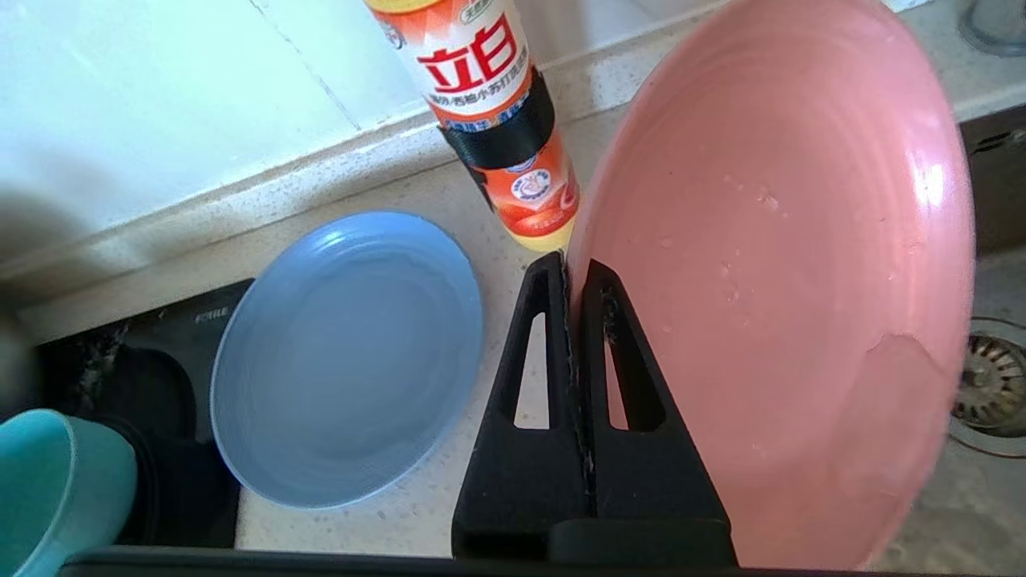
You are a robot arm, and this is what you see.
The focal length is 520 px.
right or left: where does the pink plate seen at (785, 264) have to go to get to the grey-blue plate seen at (344, 361)?
left

Considering only the image's vertical axis, to reach the detergent bottle seen at (488, 104), which way does the pink plate seen at (785, 264) need to move?
up

Which horizontal direction in the frame leads the detergent bottle seen at (488, 104) to the pink plate seen at (785, 264)?
right

When the detergent bottle seen at (488, 104) is the comparison point, does the grey-blue plate seen at (344, 361) sit closer to the camera or farther from it?
farther

